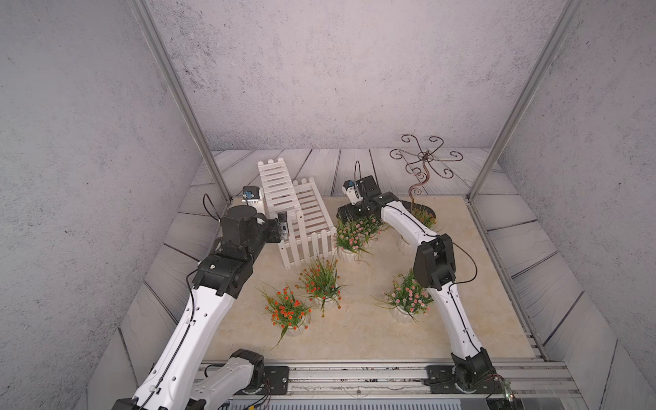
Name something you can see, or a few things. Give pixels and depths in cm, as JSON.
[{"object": "orange flower potted plant", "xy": [286, 313], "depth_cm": 72.2}, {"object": "bronze wire scroll stand", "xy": [424, 157], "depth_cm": 92.5}]
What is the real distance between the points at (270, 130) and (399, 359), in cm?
92.7
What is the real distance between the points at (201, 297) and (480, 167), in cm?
117.1
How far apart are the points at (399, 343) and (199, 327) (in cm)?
62.3
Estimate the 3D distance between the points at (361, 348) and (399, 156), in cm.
65.0
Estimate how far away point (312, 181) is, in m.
1.092
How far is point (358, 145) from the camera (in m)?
1.068
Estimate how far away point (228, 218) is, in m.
0.484
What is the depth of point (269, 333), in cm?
83.7
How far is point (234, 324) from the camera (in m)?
0.860
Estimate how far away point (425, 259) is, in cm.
62.4
